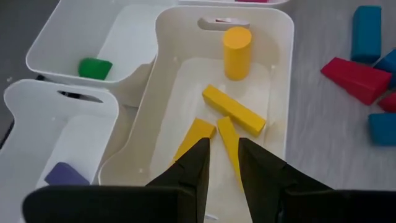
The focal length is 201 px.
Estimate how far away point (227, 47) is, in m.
0.204
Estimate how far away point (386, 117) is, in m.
0.199
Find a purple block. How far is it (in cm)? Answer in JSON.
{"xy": [62, 175], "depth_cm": 23.1}
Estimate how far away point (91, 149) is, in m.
0.255
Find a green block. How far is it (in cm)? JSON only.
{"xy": [96, 67], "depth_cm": 28.2}
